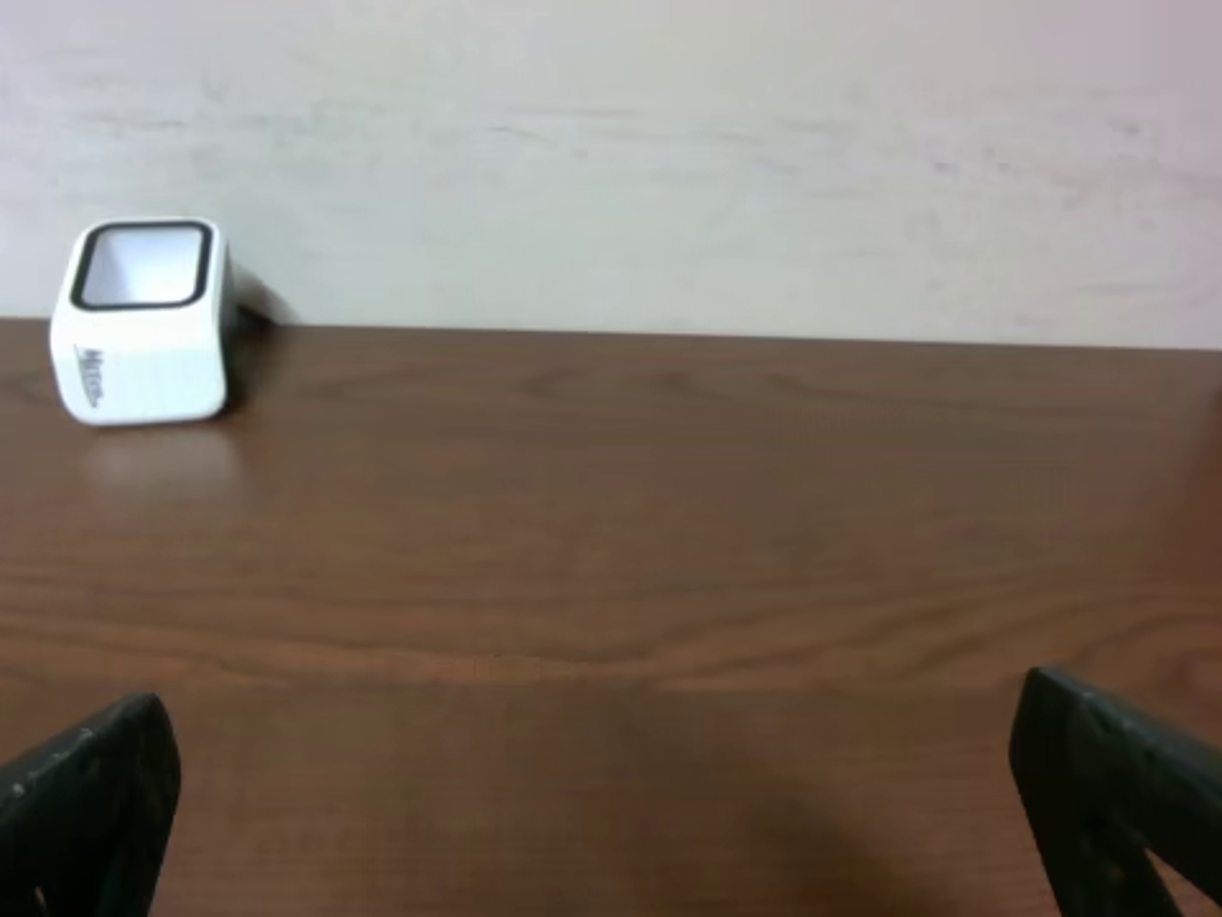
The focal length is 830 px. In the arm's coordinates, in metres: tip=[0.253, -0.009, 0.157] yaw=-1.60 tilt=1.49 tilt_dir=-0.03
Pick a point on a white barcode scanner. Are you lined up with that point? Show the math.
White barcode scanner: at (143, 317)
Going straight down, the gripper lands: below the picture
Gap right in the picture ≈ -0.240 m
Gap up in the picture ≈ 0.362 m
Picture right, in the arm's axes = (cos(yaw), sin(yaw)) = (cos(-1.60), sin(-1.60)) = (-0.029, -1.000)
Picture up, in the arm's axes = (-sin(yaw), cos(yaw)) = (1.000, -0.029)
Move = gap right × picture right + gap up × picture up = -0.240 × (-0.029, -1.000) + 0.362 × (1.000, -0.029) = (0.369, 0.230) m
New position = tip + move = (0.253, -0.009) + (0.369, 0.230) = (0.622, 0.221) m
Length of the move = √(0.369² + 0.230²) = 0.435 m
Lined up (within 0.02 m)? 0.435 ≥ 0.02, so no
